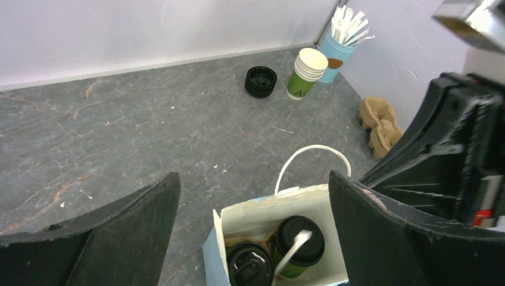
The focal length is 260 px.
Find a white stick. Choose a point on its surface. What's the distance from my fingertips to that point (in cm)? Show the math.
Where the fingertips would meet: pixel (253, 176), depth ≈ 14.9 cm
White stick: pixel (296, 246), depth ≈ 41.4 cm
Ahead = object depth − fingertip depth = 41.4 − 14.9 = 26.5 cm
Right of the fingertips ≈ 6.6 cm
Down from the fingertips ≈ 14.8 cm
Straight-line distance = √(ahead² + right² + down²) = √(26.5² + 6.6² + 14.8²) = 31.1 cm
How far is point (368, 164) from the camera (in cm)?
76.8
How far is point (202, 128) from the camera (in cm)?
67.5
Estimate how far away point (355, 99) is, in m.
0.911
